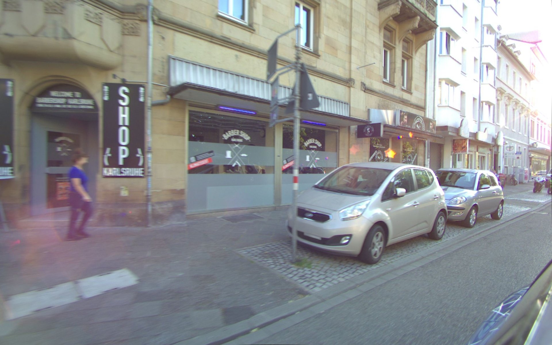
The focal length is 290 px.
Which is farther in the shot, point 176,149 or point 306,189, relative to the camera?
point 176,149

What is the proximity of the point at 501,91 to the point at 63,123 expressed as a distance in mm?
30765

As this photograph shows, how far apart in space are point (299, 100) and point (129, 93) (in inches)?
159

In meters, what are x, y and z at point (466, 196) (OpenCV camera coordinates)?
(5.04, 0.68, 7.39)

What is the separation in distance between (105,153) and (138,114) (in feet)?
3.50

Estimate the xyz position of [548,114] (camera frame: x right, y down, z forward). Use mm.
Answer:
(39130, -7488, 40419)

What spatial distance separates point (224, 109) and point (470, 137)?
647 inches

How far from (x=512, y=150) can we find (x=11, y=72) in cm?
3351

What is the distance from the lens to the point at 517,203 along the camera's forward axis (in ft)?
42.1

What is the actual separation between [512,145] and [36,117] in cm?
3315

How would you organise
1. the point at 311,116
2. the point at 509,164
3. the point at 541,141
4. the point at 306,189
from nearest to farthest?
the point at 306,189, the point at 311,116, the point at 509,164, the point at 541,141

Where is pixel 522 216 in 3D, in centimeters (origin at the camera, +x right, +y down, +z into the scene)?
(849, 153, 968)

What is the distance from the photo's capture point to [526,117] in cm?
3171

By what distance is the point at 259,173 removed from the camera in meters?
8.34

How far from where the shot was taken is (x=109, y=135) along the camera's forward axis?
6.24m

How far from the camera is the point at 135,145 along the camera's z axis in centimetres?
630

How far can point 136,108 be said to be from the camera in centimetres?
624

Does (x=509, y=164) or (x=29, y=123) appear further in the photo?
(x=509, y=164)

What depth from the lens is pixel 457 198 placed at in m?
7.58

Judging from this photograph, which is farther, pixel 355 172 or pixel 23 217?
pixel 23 217

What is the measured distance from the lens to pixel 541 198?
15109mm

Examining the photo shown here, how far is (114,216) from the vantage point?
20.3 ft

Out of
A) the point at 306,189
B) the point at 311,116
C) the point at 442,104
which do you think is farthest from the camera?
the point at 442,104
